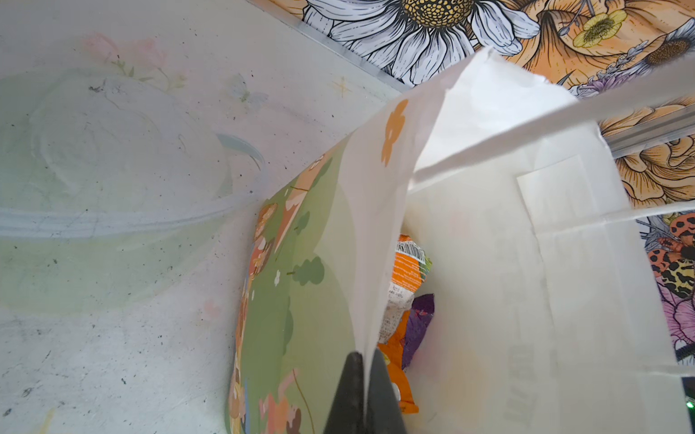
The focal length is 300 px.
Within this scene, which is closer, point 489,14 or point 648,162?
point 489,14

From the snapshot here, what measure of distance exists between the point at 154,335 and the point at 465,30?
20.53 inches

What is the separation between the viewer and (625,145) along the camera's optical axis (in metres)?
0.640

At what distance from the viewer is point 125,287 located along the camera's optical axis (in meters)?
0.259

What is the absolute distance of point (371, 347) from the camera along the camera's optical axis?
0.088 m

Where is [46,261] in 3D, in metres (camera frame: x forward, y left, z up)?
(0.238, 0.219, -0.029)

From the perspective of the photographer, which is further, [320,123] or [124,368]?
[320,123]

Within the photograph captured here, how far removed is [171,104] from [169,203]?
3.73 inches

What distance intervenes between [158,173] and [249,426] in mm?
214

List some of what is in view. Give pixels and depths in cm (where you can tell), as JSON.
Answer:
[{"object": "paper bag", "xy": [483, 265]}, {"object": "orange snack", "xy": [406, 265]}, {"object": "purple snack", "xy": [420, 321], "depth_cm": 26.5}]

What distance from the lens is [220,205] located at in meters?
0.311

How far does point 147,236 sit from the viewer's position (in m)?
0.274

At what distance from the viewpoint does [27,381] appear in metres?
0.222

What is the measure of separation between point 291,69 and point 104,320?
1.038 ft

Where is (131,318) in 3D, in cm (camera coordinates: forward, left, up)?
(25.7, 17.0, -7.5)

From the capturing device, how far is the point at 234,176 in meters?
0.325

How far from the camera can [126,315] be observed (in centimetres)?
25.6

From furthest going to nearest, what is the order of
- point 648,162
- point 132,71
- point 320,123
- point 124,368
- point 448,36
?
point 648,162, point 448,36, point 320,123, point 132,71, point 124,368
